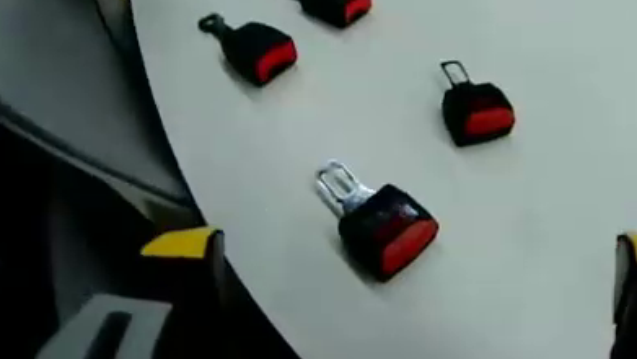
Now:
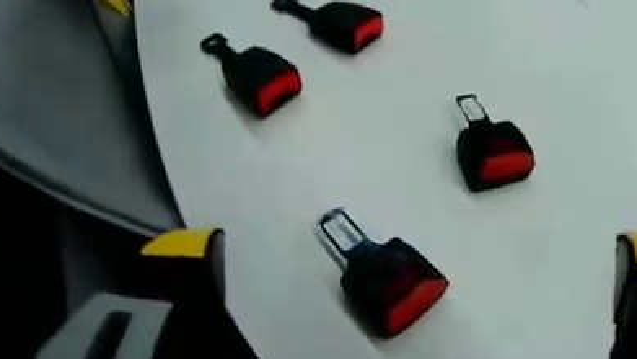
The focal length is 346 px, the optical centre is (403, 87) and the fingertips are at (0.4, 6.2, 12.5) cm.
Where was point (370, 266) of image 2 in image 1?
[365, 212]
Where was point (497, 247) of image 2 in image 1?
[483, 196]
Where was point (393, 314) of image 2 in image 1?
[388, 254]
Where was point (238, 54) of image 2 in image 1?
[235, 30]
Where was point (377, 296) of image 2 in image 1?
[372, 238]
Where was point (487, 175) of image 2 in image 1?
[471, 130]
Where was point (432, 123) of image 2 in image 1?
[419, 87]
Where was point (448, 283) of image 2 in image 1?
[438, 226]
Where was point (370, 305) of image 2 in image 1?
[366, 249]
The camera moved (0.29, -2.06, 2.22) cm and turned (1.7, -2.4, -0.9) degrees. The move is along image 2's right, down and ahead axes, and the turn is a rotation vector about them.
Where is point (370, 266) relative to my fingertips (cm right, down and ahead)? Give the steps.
In image 1: (365, 212)
Lens distortion: too large to triangulate
Depth ~ 17.9 cm
Right of the camera ~ -1.9 cm
Down from the camera ~ 10.3 cm
Offset = (right, down, depth) - fingertips = (-1.9, 10.3, 17.9) - (0.4, 6.2, 12.5) = (-2.3, 4.1, 5.4) cm
Between the fingers? no
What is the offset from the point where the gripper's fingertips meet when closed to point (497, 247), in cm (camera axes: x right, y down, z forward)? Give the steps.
In image 1: (483, 196)
Lens distortion: too large to triangulate
Depth ~ 21.5 cm
Right of the camera ~ 6.5 cm
Down from the camera ~ 11.0 cm
Offset = (right, down, depth) - fingertips = (6.5, 11.0, 21.5) - (0.4, 6.2, 12.5) = (6.1, 4.8, 9.0) cm
Between the fingers? no
